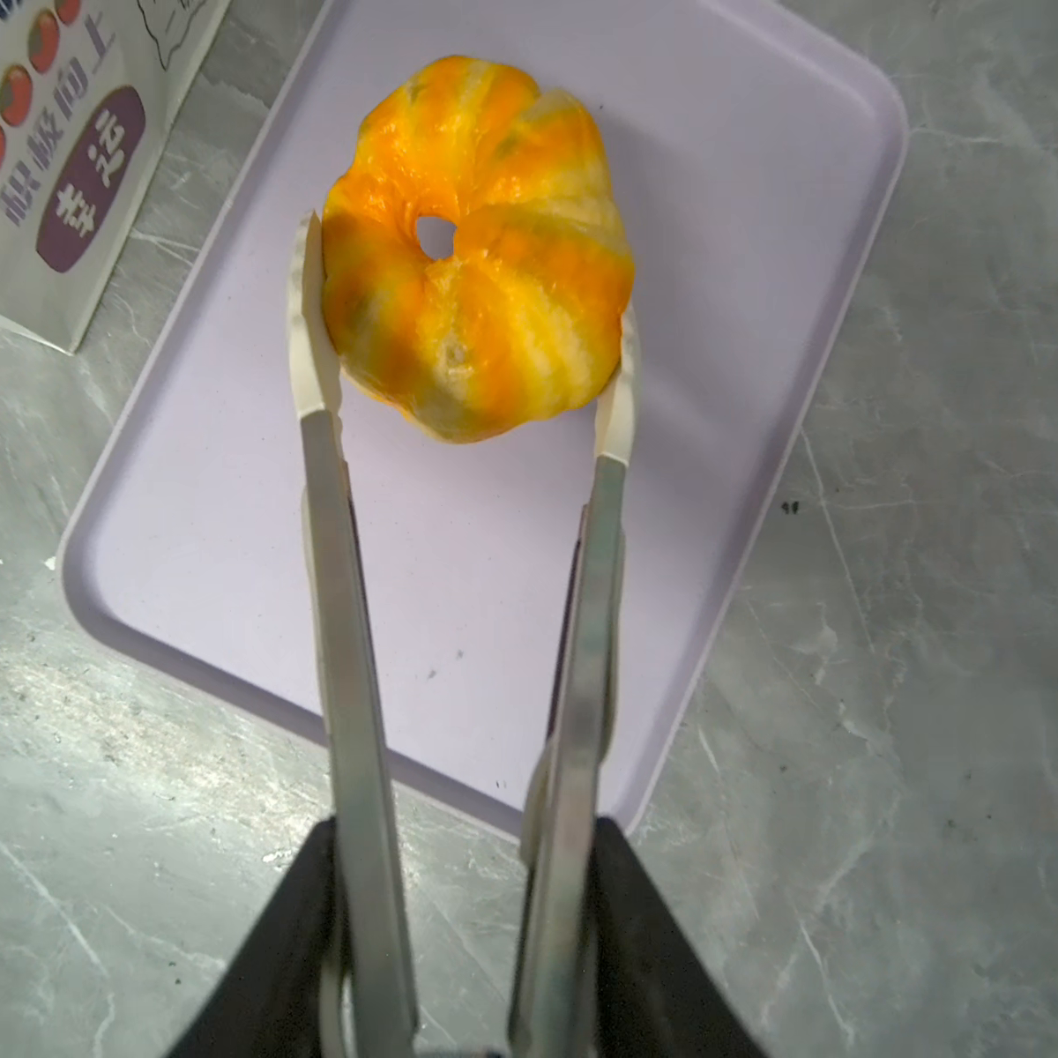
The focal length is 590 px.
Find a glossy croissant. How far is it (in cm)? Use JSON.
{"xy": [482, 336], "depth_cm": 16.1}
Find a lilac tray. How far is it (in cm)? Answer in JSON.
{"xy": [752, 122], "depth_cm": 29.1}
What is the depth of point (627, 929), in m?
0.072
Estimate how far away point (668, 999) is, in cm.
6.2
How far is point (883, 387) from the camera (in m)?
0.299
